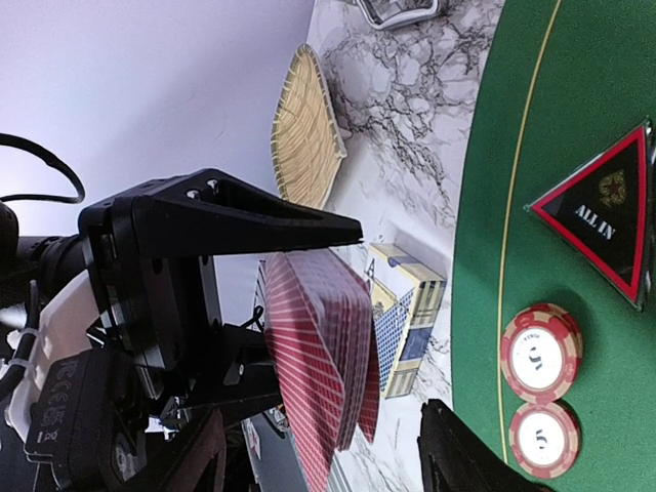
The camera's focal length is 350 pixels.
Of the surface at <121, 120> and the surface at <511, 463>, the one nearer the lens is the surface at <511, 463>.
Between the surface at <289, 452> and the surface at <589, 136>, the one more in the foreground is the surface at <589, 136>.
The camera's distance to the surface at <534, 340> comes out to 124 millimeters.
